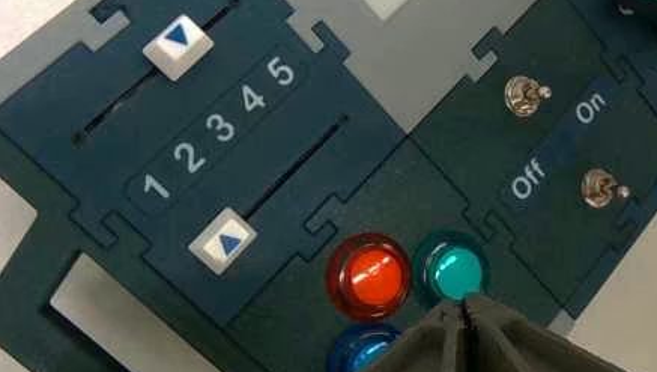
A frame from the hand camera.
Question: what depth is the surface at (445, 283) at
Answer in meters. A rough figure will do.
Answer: 0.24m, roughly.

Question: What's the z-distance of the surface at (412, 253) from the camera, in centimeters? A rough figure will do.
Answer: Around 25cm.

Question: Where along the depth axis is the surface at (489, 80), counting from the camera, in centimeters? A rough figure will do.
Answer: It's 26cm away.

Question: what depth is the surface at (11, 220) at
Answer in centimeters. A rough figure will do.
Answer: Approximately 29cm.

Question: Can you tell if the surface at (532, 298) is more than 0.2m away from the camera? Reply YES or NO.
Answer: YES

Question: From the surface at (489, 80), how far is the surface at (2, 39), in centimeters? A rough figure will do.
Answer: Roughly 21cm.

